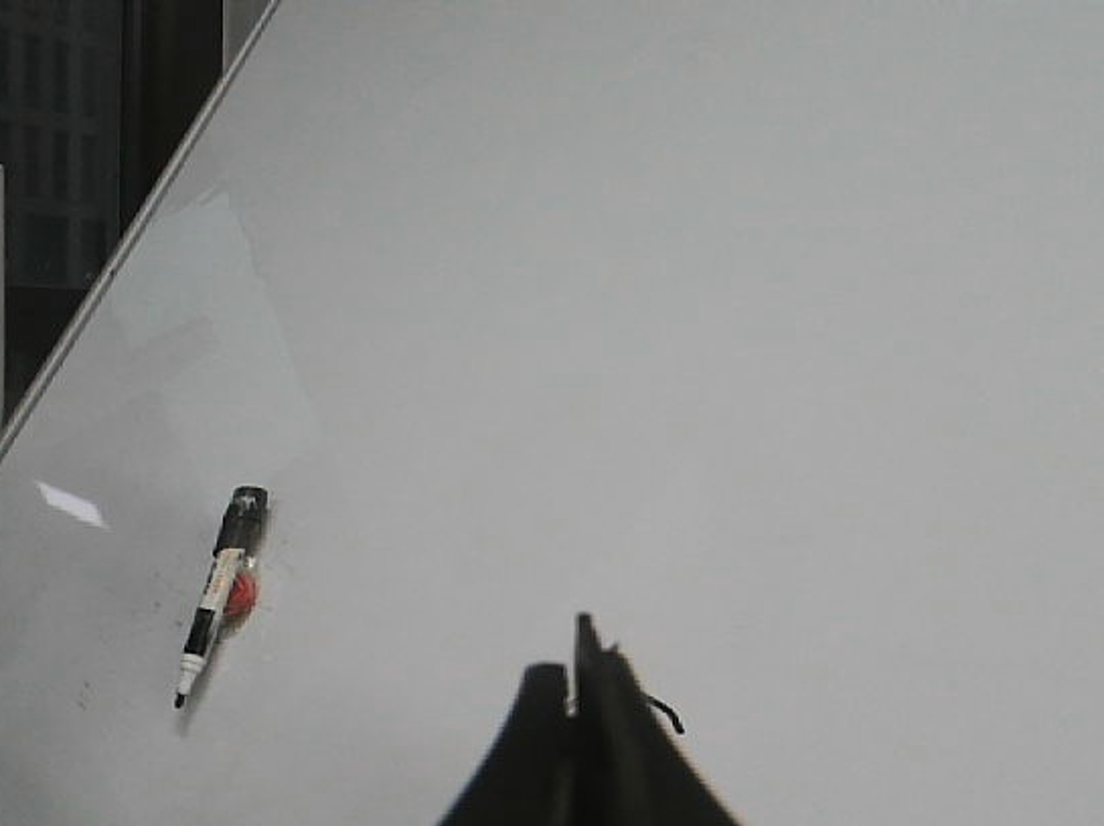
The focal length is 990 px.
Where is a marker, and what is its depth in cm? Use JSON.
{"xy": [248, 511], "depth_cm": 63.1}
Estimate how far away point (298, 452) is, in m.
0.670
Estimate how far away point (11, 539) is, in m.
0.785
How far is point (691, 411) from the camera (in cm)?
52.6
